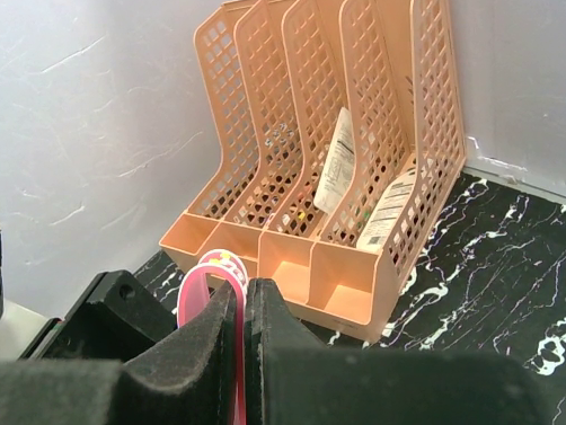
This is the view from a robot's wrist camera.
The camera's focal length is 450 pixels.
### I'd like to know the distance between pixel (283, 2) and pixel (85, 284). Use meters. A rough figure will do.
0.55

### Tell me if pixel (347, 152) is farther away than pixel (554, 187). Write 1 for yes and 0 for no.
1

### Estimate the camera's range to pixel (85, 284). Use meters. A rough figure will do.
0.75

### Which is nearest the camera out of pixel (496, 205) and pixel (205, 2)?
pixel (496, 205)

